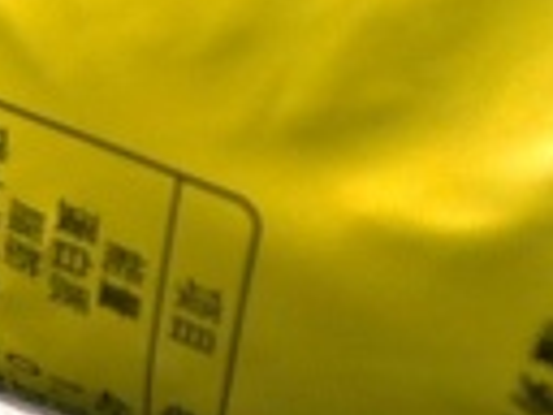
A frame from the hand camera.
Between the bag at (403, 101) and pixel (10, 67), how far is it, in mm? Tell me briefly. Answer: About 25 millimeters, straight-line.
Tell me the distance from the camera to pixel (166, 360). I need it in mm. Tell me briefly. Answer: Estimated at 63 millimeters.
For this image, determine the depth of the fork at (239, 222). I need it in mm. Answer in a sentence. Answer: I can't spot any fork.
